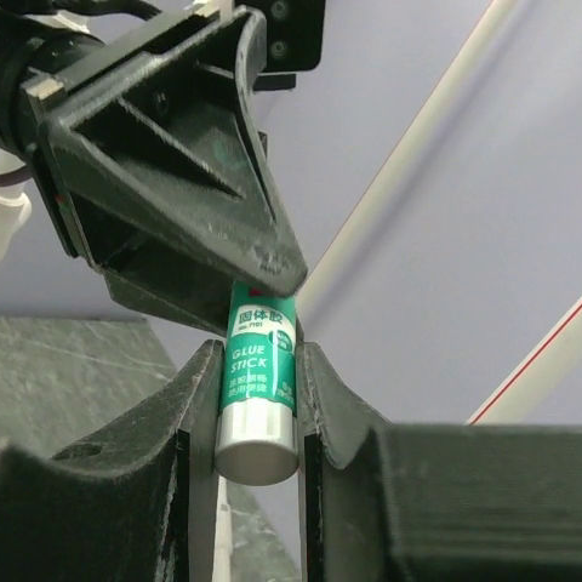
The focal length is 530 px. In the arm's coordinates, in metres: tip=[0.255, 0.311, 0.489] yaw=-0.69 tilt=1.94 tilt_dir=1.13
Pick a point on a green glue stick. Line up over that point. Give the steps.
Green glue stick: at (258, 382)
Spot straight below the gripper: (264, 354)
Offset right in the picture ≈ -0.005 m
Offset up in the picture ≈ -0.026 m
Picture right, in the arm's axes = (cos(yaw), sin(yaw)) = (cos(-0.69), sin(-0.69)) = (0.771, -0.637)
Picture up, in the arm's axes = (-sin(yaw), cos(yaw)) = (0.637, 0.771)
Move = offset right × picture right + offset up × picture up = -0.005 × (0.771, -0.637) + (-0.026) × (0.637, 0.771) = (-0.020, -0.017) m
New position = tip + move = (0.255, 0.311) + (-0.020, -0.017) = (0.235, 0.294) m
Length of the move = √((-0.020)² + (-0.017)²) = 0.026 m
Lined up before moving (within 0.02 m)? 0.026 ≥ 0.02, so no
